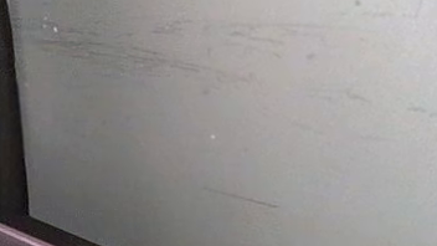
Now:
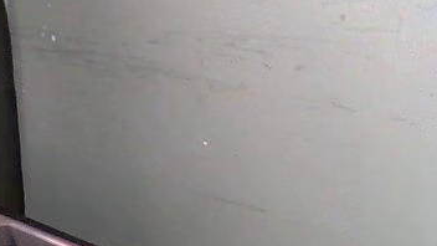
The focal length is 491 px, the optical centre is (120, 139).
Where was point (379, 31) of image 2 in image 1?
[397, 17]
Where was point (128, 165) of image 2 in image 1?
[133, 160]
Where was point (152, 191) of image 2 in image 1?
[158, 187]
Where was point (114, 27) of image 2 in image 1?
[118, 17]
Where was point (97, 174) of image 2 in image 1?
[101, 169]
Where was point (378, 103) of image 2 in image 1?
[395, 94]
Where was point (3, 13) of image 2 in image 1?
[3, 4]
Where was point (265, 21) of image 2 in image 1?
[275, 8]
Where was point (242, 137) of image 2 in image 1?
[251, 130]
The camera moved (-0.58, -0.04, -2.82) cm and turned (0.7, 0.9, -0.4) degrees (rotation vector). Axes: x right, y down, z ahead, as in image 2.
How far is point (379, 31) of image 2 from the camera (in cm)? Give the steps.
Match in image 1: (397, 17)
Lens distortion: small
Corrected for the turn = (397, 17) rotated by (-0.7, -0.9, 0.4) degrees = (387, 26)
Shift in x = 387 - 379 = 8 px, too small to triangulate
Estimated depth ≈ 60.0 cm
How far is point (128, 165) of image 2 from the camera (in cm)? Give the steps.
Match in image 1: (133, 160)
Lens distortion: small
Corrected for the turn = (133, 160) rotated by (-0.7, -0.9, 0.4) degrees = (125, 166)
Shift in x = 125 - 128 = -3 px, too small to triangulate
Estimated depth ≈ 88.6 cm
